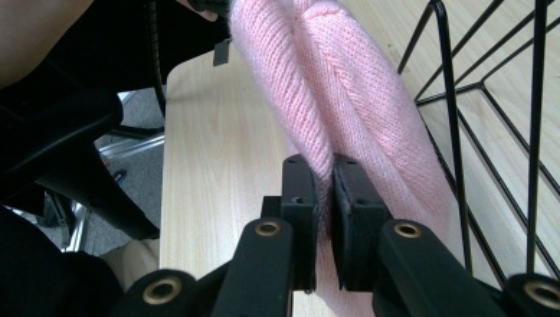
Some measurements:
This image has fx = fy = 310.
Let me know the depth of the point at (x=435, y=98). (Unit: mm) 288 millimeters.
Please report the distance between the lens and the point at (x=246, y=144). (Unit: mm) 337 millimeters.
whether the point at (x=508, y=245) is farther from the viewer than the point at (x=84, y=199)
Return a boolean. False
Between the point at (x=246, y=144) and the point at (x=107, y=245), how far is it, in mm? 1120 millimeters.
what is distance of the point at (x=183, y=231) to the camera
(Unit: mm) 307 millimeters.
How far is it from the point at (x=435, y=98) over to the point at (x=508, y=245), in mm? 139 millimeters.
